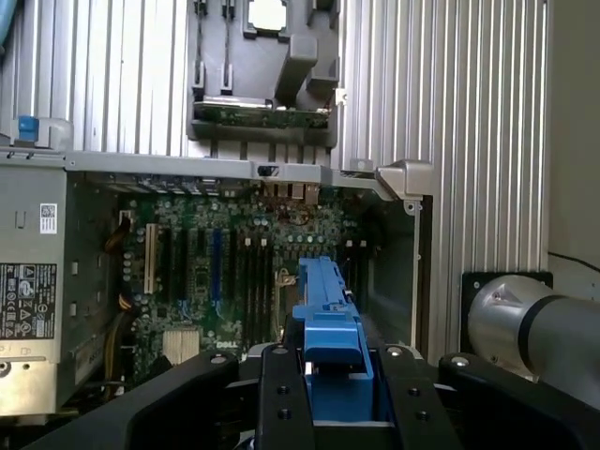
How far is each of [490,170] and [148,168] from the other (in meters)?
0.51

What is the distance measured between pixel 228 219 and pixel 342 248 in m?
0.16

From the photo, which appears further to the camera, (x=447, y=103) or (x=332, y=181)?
(x=447, y=103)

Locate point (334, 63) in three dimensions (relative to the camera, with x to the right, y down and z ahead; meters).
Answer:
(0.048, -0.228, 0.506)

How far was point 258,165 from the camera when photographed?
1.125ft

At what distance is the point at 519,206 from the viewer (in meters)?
0.60

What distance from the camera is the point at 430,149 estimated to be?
563mm

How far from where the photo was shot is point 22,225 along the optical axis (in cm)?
30.6

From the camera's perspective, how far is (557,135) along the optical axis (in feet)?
3.02

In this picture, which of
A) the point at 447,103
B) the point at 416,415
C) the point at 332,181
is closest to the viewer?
the point at 416,415

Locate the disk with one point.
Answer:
(328, 308)

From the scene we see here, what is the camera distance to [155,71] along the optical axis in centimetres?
48.5

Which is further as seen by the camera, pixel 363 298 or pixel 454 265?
pixel 454 265

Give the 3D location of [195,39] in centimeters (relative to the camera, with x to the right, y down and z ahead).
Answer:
(-13.5, -24.5, 47.4)

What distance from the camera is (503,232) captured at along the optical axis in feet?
1.95

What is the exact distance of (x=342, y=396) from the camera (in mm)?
110

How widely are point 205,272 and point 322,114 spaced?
9.79 inches

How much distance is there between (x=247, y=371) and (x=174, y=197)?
1.310 feet
